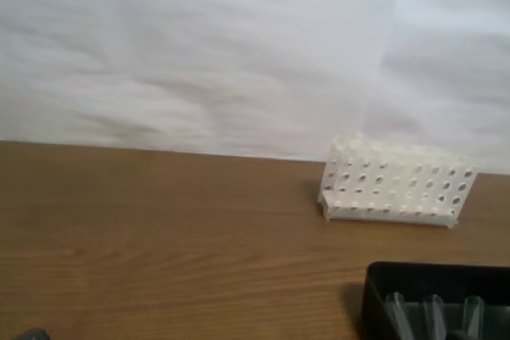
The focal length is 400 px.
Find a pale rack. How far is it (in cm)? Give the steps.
Pixel: (402, 183)
Edge pixels: (395, 221), (400, 145)
Span in pixels = sqrt((400 - 395)^2 + (221 - 145)^2) = 76 px
True span ≈ 9.8 cm
Distance = focal length * true span / span in pixels = 400 * 9.8 / 76 = 51.6 cm
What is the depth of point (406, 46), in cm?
57.6
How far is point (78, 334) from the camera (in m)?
0.306
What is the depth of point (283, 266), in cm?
40.9
